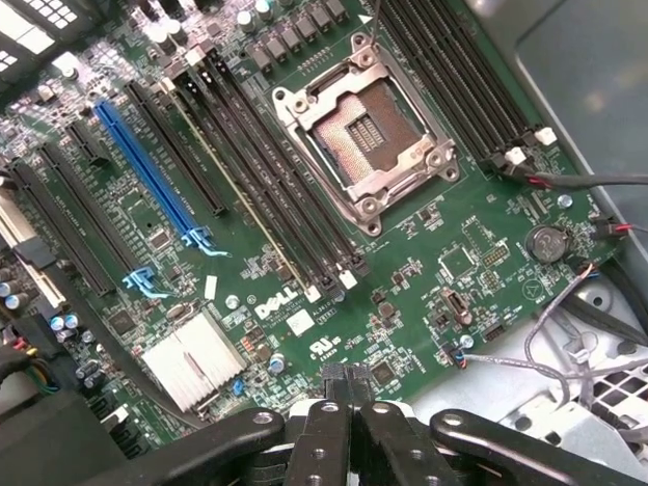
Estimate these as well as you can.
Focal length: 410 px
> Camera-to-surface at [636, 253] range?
24.6cm
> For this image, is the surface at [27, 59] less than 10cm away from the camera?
no
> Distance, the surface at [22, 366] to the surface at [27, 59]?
16.9cm
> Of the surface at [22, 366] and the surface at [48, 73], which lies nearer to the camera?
the surface at [22, 366]
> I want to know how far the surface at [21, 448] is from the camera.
17.2cm
